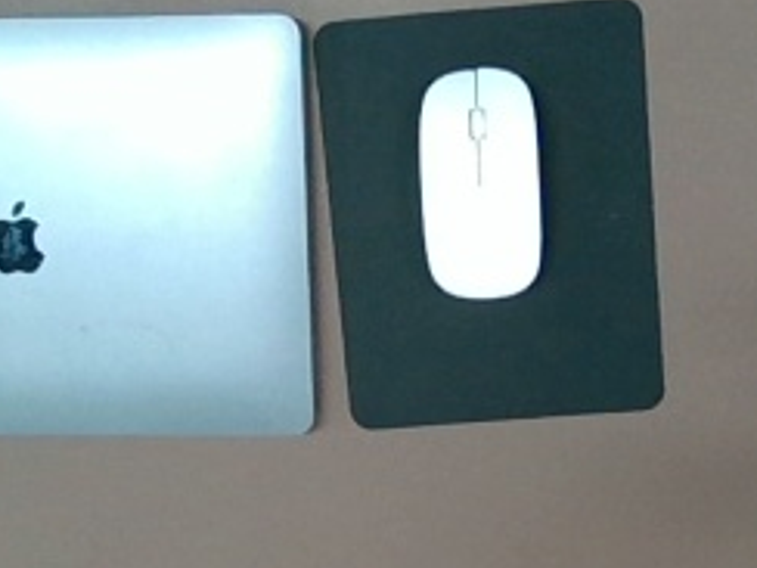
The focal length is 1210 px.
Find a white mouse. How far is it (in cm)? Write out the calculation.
Location: (476, 128)
Endpoints: (474, 69), (486, 298)
Span in the image = √((486 − 474)² + (298 − 69)²) = 229 px
Real span ≈ 11.4 cm
Distance from the camera = focal length × real span / span in the image = 1210 × 11.4 / 229 = 60.2 cm
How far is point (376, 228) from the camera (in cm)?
61.4
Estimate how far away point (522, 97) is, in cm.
59.2
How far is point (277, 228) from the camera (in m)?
0.606
